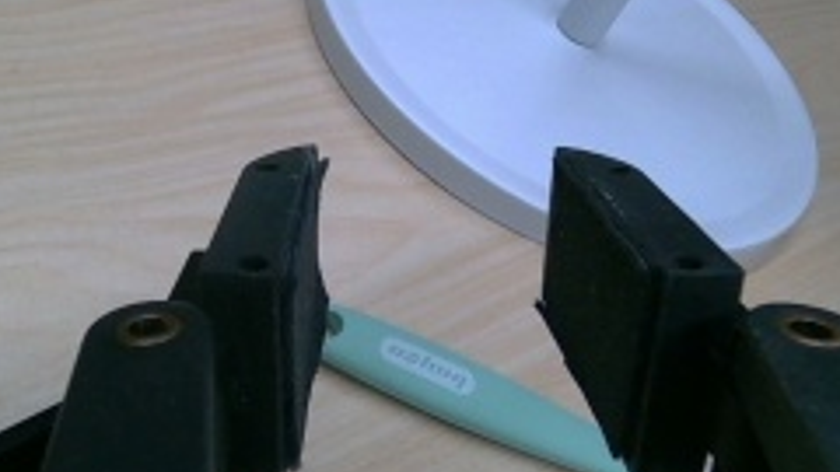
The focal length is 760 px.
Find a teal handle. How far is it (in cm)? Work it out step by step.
Position in the image: (376, 351)
Edges: (504, 443), (527, 392)
Size in the image = √((527 − 504)² + (443 − 392)²) = 56 px
Physical size ≈ 1.4 cm
Depth = focal length × physical size / size in the image = 760 × 1.4 / 56 = 19.0 cm
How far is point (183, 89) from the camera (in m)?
0.222
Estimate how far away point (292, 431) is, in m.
0.085
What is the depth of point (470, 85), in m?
0.250
